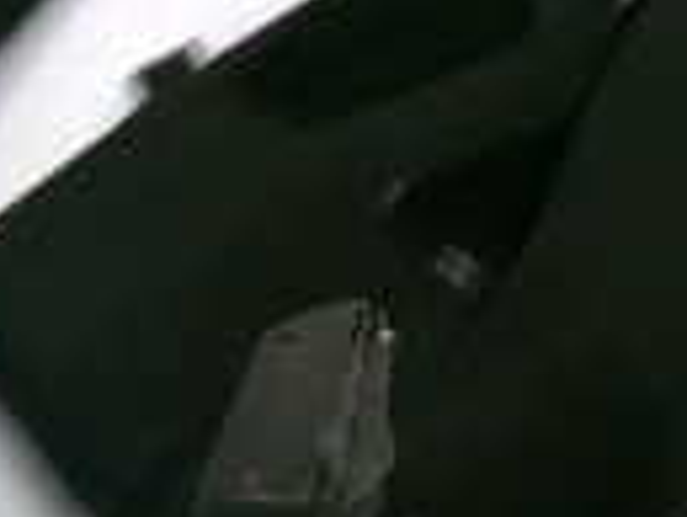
camera-nearest of point (45, 125) and point (348, 167): point (348, 167)
camera-nearest of point (545, 413) and point (29, 493): point (545, 413)
camera-nearest of point (39, 215) and point (577, 237): point (577, 237)
